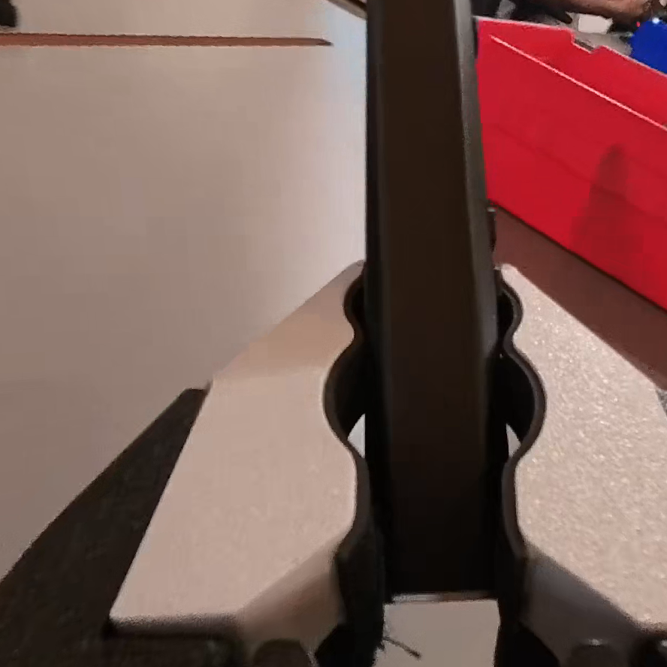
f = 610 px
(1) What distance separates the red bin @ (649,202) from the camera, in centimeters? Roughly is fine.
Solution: about 35 cm
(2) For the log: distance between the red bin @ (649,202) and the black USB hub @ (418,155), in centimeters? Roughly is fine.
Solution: about 30 cm
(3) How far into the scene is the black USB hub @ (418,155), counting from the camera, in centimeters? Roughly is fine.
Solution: about 11 cm
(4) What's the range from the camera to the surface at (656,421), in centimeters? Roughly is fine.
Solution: about 8 cm
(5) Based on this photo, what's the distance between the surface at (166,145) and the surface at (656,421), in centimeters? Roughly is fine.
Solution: about 35 cm
